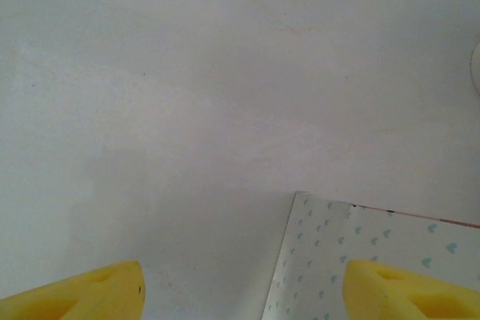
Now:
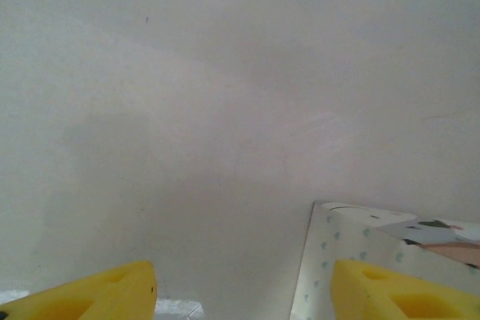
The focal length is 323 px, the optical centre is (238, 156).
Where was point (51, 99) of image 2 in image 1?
[75, 138]
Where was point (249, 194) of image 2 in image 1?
[229, 202]
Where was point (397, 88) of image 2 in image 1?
[348, 110]
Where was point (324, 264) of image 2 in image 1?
[291, 254]
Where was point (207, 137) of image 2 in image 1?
[192, 159]
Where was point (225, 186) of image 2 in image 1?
[209, 196]
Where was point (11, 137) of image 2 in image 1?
[47, 168]
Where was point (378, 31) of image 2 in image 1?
[327, 66]
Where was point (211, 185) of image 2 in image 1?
[198, 196]
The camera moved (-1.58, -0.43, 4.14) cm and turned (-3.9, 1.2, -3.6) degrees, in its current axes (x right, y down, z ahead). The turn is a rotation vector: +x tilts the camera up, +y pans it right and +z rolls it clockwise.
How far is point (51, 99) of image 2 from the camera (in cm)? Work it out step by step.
Match in image 1: (75, 138)
Lens distortion: small
With the camera's turn undone = (75, 138) rotated by (3.9, -1.2, 3.6) degrees = (67, 105)
Shift in x = 67 - 51 = 16 px
Pixels from centre = 67 - 238 = -171 px
Depth = (focal length * move right - pixels from centre * move ahead) / shift = (323 * (-1.58) - (-171) * 4.14) / 16 = (-510.34 - (-707.94)) / 16 = 197.6 / 16 = 12.3 cm
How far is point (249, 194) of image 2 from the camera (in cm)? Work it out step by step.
Match in image 1: (229, 202)
Lens distortion: small
With the camera's turn undone = (229, 202) rotated by (3.9, -1.2, 3.6) degrees = (220, 179)
Shift in x = 220 - 249 = -29 px
Pixels from centre = 220 - 238 = -18 px
Depth = (focal length * move right - pixels from centre * move ahead) / shift = (323 * (-1.58) - (-18) * 4.14) / (-29) = (-510.34 - (-74.52)) / (-29) = -435.82 / (-29) = 15.0 cm
